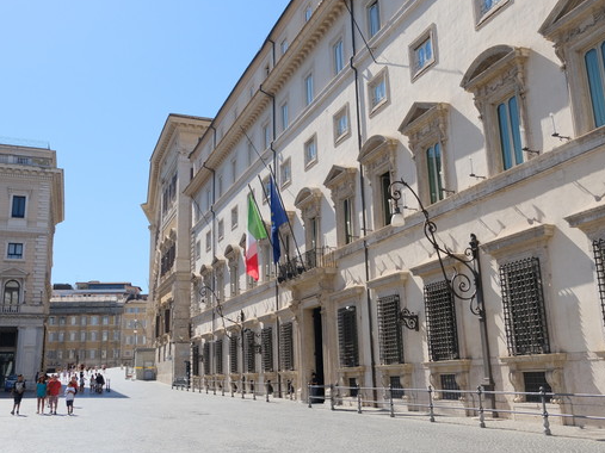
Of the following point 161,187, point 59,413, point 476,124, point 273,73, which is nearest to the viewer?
point 476,124

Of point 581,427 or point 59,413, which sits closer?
point 581,427

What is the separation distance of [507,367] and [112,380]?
6612cm

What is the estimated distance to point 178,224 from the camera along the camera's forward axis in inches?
2176

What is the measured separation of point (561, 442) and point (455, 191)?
8221mm

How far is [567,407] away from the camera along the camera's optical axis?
14.0 meters

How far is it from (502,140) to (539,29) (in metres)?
2.95

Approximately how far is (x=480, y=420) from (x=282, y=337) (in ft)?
53.6

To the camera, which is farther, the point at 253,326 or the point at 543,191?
the point at 253,326

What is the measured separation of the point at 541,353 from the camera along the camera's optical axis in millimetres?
14581

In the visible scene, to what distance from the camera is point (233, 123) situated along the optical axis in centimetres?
3912

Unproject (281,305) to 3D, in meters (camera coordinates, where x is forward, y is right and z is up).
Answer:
(30.85, -1.03, -3.79)

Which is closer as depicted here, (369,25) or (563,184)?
(563,184)

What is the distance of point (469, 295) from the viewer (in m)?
17.2

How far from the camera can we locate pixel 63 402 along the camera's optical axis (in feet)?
113

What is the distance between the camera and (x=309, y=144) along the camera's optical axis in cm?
2893

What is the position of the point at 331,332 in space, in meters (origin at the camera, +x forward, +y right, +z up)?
(25.23, 1.11, -4.12)

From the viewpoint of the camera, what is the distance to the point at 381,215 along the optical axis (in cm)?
2232

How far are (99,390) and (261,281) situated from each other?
58.2 ft

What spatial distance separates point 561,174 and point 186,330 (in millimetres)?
44130

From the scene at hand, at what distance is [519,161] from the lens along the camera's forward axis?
52.9 ft

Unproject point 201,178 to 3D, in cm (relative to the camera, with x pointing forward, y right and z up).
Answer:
(4669, -736, 351)

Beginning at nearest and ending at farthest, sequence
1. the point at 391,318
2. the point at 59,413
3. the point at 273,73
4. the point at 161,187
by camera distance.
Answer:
the point at 391,318
the point at 59,413
the point at 273,73
the point at 161,187
